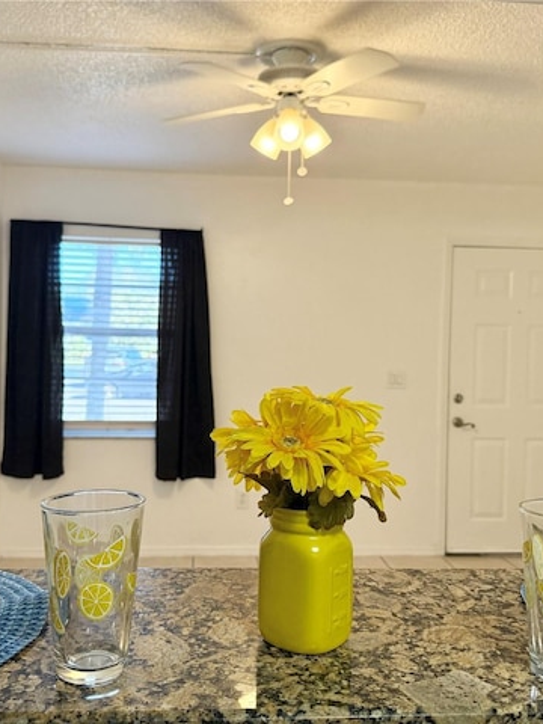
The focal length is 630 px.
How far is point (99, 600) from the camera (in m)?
0.71
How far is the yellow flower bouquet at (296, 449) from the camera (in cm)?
76.6
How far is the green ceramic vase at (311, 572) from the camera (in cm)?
78.1
